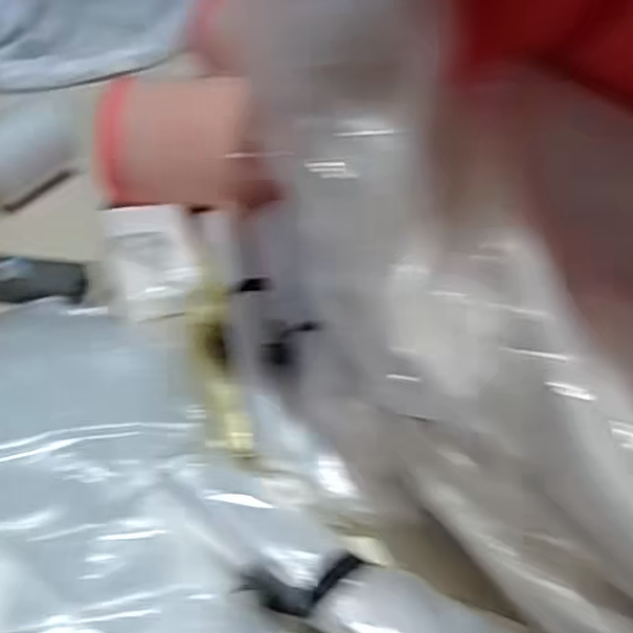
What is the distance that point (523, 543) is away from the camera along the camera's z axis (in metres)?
0.463

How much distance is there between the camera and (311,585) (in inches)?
19.23

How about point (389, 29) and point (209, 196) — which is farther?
point (209, 196)

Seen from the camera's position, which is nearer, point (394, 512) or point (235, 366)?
point (394, 512)

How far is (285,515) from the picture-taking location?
546 millimetres

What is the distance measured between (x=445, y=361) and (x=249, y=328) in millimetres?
224

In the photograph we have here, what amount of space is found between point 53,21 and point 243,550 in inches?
35.48

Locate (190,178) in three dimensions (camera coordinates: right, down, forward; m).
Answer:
(-0.148, -0.151, 0.841)

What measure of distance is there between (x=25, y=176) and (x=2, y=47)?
317mm

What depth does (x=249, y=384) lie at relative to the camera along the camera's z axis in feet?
2.020

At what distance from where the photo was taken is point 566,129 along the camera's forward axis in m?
0.617

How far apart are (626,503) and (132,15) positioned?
3.316 ft

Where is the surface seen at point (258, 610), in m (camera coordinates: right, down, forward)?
(-0.044, 0.218, 0.510)

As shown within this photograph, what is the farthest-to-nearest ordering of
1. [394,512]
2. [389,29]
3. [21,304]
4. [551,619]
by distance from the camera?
1. [21,304]
2. [394,512]
3. [551,619]
4. [389,29]

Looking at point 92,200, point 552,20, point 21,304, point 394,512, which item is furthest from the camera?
point 92,200

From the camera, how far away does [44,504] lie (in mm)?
546

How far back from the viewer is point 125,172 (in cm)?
79.6

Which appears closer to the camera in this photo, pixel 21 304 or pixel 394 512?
pixel 394 512

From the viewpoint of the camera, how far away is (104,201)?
83.5 centimetres

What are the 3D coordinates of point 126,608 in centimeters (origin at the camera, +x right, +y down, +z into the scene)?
(-13.7, 20.9, 48.3)

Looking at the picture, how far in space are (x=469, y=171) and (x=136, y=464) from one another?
1.085 ft

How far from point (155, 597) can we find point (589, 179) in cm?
45.7

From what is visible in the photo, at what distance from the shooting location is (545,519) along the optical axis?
45.7cm
